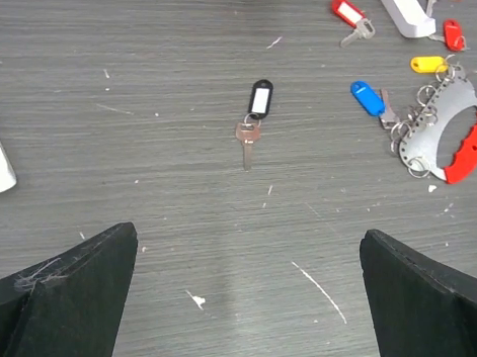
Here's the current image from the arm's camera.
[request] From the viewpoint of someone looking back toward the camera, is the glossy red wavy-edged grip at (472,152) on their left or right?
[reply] Left.
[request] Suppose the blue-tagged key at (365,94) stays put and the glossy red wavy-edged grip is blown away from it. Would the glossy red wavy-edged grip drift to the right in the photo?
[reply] Yes.
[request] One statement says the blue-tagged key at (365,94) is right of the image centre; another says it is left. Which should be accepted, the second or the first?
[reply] The first.
